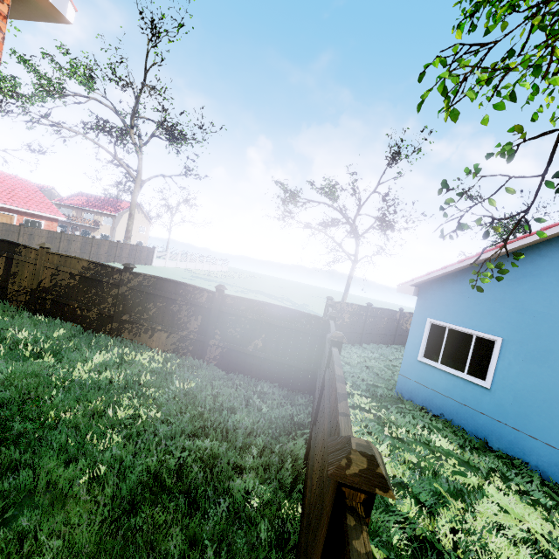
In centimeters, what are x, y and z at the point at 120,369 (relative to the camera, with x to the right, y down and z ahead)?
(-398, 226, 698)

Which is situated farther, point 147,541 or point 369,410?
point 369,410

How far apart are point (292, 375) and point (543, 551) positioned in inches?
216

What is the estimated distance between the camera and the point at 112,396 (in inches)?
225

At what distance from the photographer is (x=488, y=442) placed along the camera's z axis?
737cm

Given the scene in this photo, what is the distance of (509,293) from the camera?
295 inches

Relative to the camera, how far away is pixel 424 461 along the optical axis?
6172mm

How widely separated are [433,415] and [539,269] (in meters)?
4.94

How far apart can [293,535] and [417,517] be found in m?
2.36

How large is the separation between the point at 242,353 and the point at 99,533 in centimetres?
536

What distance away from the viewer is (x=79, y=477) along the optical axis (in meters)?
3.68

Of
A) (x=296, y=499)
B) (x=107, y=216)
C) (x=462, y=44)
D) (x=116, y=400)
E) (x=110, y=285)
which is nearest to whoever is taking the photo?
(x=462, y=44)

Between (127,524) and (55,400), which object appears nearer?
(127,524)

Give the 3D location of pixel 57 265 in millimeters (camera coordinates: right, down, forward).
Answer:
(-7332, -447, 9219)

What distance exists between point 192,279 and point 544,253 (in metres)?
30.3

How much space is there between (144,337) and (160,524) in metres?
6.18

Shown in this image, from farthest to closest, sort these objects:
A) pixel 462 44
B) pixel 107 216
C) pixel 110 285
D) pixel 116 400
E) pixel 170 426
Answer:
pixel 107 216
pixel 110 285
pixel 116 400
pixel 170 426
pixel 462 44

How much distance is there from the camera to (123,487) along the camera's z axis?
12.1ft

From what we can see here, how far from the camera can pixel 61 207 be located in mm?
51750

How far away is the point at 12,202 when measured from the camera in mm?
25891

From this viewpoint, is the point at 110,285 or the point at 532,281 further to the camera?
the point at 110,285

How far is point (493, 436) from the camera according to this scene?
7.32m

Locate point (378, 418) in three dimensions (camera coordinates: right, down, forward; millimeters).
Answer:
(2716, 3816, 7656)
